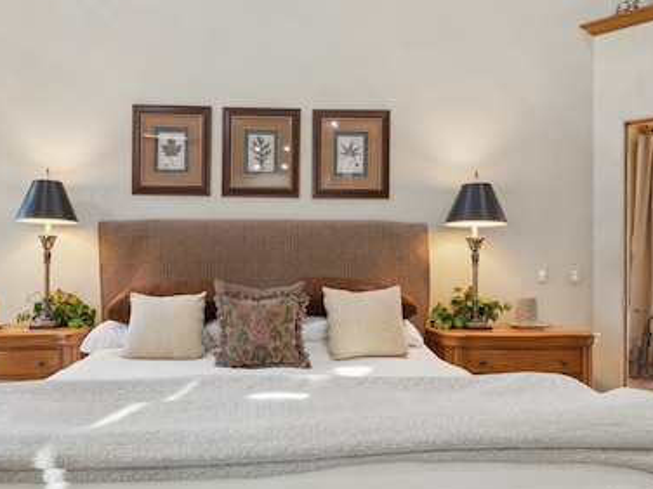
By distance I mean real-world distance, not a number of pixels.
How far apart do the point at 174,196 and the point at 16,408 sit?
227 cm

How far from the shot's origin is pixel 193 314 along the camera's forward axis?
9.78ft

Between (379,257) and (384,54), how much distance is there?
1.42m

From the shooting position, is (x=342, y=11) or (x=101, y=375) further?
(x=342, y=11)

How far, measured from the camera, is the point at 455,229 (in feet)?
13.4

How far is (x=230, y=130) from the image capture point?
150 inches

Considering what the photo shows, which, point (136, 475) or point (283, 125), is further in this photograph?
point (283, 125)

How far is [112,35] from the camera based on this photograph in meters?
3.72

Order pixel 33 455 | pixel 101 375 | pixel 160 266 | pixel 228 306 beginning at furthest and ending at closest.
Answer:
1. pixel 160 266
2. pixel 228 306
3. pixel 101 375
4. pixel 33 455

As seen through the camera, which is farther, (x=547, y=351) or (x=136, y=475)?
(x=547, y=351)

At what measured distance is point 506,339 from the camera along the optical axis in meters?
3.54

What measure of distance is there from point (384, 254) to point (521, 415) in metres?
2.23

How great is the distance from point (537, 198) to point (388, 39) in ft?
5.05

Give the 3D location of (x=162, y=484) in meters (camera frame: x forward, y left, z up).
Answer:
(1.40, 0.43, -0.63)

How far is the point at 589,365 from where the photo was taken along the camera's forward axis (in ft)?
12.1

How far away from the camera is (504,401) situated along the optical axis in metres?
1.90

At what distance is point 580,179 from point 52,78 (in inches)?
148

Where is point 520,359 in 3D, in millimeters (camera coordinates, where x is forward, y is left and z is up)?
(3582, -1163, -710)

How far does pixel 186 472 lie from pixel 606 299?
3.62m

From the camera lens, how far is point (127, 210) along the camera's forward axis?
3.71 metres

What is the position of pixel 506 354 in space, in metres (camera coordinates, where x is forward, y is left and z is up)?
(3.56, -1.08, -0.68)

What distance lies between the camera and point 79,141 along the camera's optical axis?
3.68 m

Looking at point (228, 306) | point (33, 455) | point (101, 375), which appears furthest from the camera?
point (228, 306)
